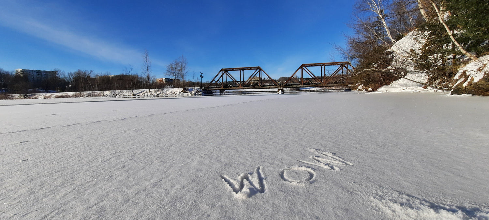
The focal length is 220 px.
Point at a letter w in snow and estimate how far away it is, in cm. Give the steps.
Position in the image: (326, 160)
Opposite edges: (297, 160), (352, 165)
Span in the image = √((352 - 297)² + (165 - 160)²) = 55 px
Actual span ≈ 57.5 cm
Distance = focal length · actual span / span in the image = 220 · 57.5 / 55 = 230.0 cm
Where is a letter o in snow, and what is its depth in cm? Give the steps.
Position in the image: (300, 181)
Opposite edges: (280, 174), (315, 176)
Span in the image = √((315 - 280)² + (176 - 174)²) = 35 px
Actual span ≈ 32.0 cm
Distance = focal length · actual span / span in the image = 220 · 32.0 / 35 = 201.1 cm
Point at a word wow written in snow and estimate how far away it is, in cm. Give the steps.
Position in the image: (284, 174)
Opposite edges: (230, 187), (352, 164)
Span in the image = √((352 - 230)² + (187 - 164)²) = 124 px
Actual span ≈ 113.5 cm
Distance = focal length · actual span / span in the image = 220 · 113.5 / 124 = 201.4 cm
